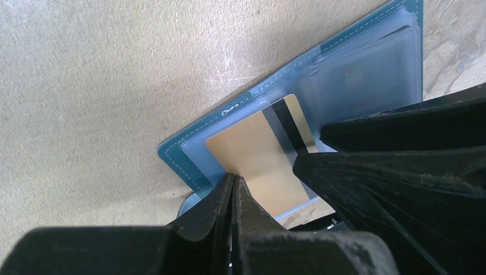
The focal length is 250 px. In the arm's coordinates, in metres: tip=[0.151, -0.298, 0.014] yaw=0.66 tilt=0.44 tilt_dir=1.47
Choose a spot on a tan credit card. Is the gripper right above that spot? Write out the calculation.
Tan credit card: pixel (255, 148)
Going straight down, the gripper lands at: (229, 172)
Error right in the picture ≈ 0.014 m
Error up in the picture ≈ 0.020 m
Picture right, in the arm's axes = (cos(yaw), sin(yaw)) = (cos(0.66), sin(0.66)) = (0.790, 0.613)
Picture up, in the arm's axes = (-sin(yaw), cos(yaw)) = (-0.613, 0.790)
Move = error right × picture right + error up × picture up = 0.014 × (0.790, 0.613) + 0.020 × (-0.613, 0.790) = (-0.001, 0.024) m
Goal = tip + move = (0.151, -0.298) + (-0.001, 0.024) = (0.150, -0.274) m
Length of the move = √((-0.001)² + 0.024²) = 0.024 m
Lined up (within 0.02 m)? 0.024 ≥ 0.02, so no
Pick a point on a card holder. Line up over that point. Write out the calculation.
Card holder: pixel (353, 78)
Going straight down, the gripper lands at: (229, 172)
Error right in the picture ≈ 0.069 m
Error up in the picture ≈ 0.058 m
Picture right, in the arm's axes = (cos(yaw), sin(yaw)) = (cos(0.66), sin(0.66)) = (0.790, 0.613)
Picture up, in the arm's axes = (-sin(yaw), cos(yaw)) = (-0.613, 0.790)
Move = error right × picture right + error up × picture up = 0.069 × (0.790, 0.613) + 0.058 × (-0.613, 0.790) = (0.019, 0.088) m
Goal = tip + move = (0.151, -0.298) + (0.019, 0.088) = (0.170, -0.210) m
Length of the move = √(0.019² + 0.088²) = 0.090 m
Already lined up (within 0.02 m)? 0.090 ≥ 0.02, so no
